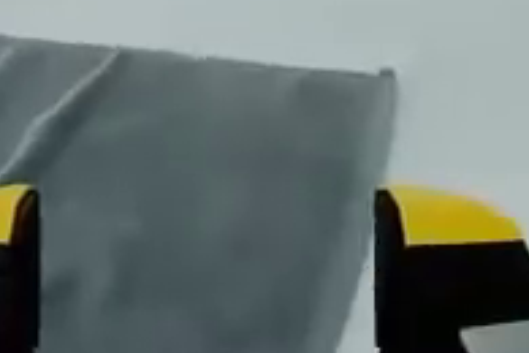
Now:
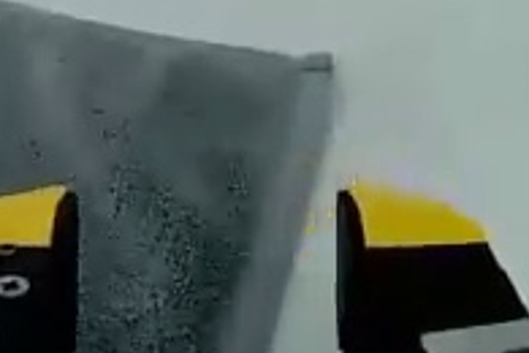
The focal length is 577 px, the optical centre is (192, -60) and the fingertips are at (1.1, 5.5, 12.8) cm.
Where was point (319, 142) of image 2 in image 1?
[385, 150]
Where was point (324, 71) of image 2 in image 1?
[390, 87]
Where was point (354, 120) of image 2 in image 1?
[408, 124]
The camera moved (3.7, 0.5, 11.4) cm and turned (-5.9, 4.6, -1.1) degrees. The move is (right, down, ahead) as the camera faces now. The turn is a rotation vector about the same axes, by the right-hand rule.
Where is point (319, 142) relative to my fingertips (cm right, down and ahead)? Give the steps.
In image 1: (385, 150)
Lens distortion: too large to triangulate
Estimated depth ≈ 16.5 cm
Right of the camera ≈ 3.9 cm
Down from the camera ≈ 6.2 cm
From the fingertips = (right, down, depth) - fingertips = (3.9, 6.2, 16.5) - (1.1, 5.5, 12.8) = (2.8, 0.7, 3.7) cm
Is that point where the fingertips would close? no
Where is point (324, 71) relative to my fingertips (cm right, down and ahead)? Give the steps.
In image 1: (390, 87)
Lens distortion: too large to triangulate
Estimated depth ≈ 18.7 cm
Right of the camera ≈ 4.4 cm
Down from the camera ≈ 4.4 cm
From the fingertips = (right, down, depth) - fingertips = (4.4, 4.4, 18.7) - (1.1, 5.5, 12.8) = (3.3, -1.1, 5.9) cm
Is that point where the fingertips would close? no
